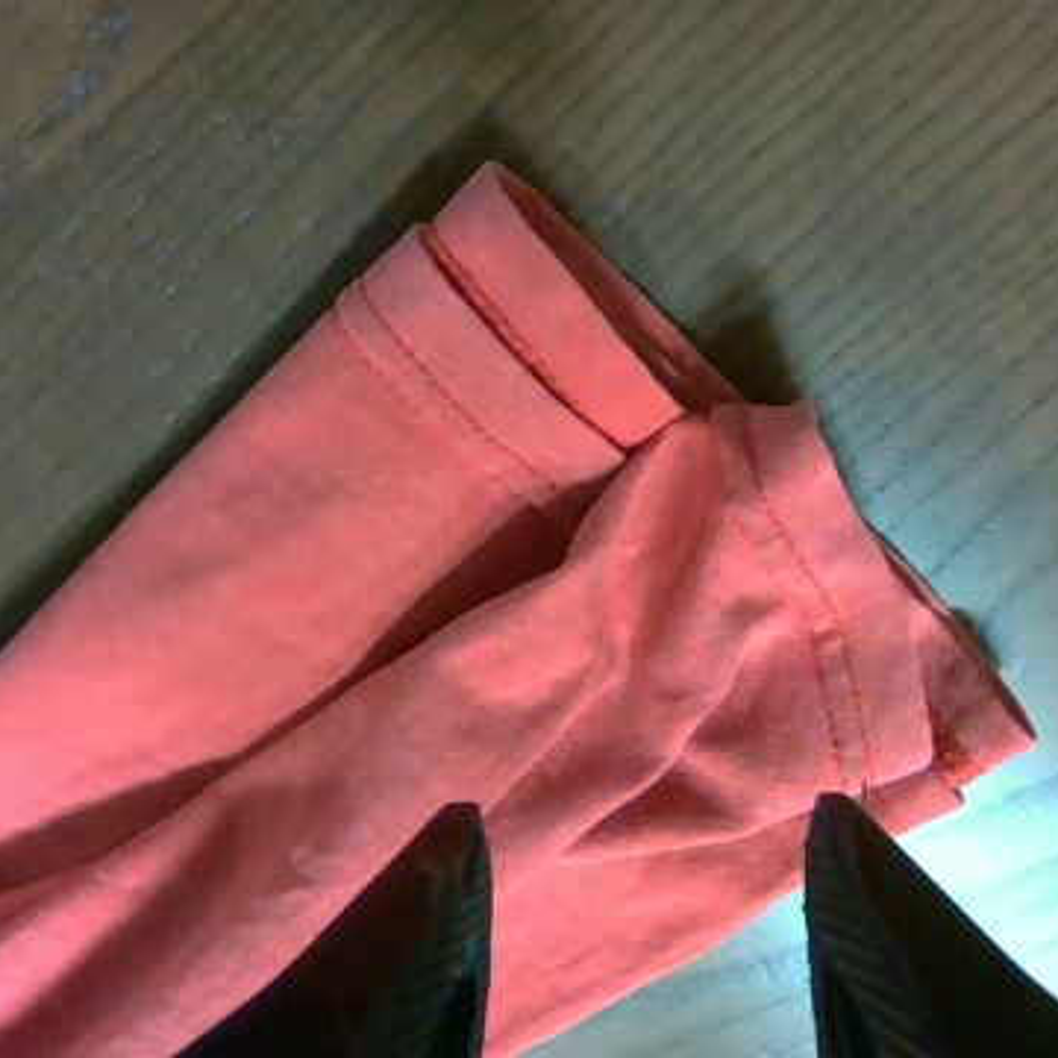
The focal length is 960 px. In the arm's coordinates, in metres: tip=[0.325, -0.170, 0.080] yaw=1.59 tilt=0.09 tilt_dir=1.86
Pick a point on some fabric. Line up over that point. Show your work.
Fabric: at (504, 583)
Going straight down, the gripper lands at: (605, 553)
Gap right in the picture ~ -0.019 m
Gap up in the picture ~ -0.012 m
Picture right, in the arm's axes = (cos(yaw), sin(yaw)) = (cos(1.59), sin(1.59)) = (-0.019, 1.000)
Picture up, in the arm's axes = (-sin(yaw), cos(yaw)) = (-1.000, -0.019)
Move = gap right * picture right + gap up * picture up = -0.019 * (-0.019, 1.000) + (-0.012) * (-1.000, -0.019) = (0.012, -0.019) m
Goal = tip + move = (0.325, -0.170) + (0.012, -0.019) = (0.337, -0.189) m
Distance to move = sqrt(0.012**2 + (-0.019)**2) = 0.022 m
Lined up before moving (within 0.02 m)? 0.022 >= 0.02, so no
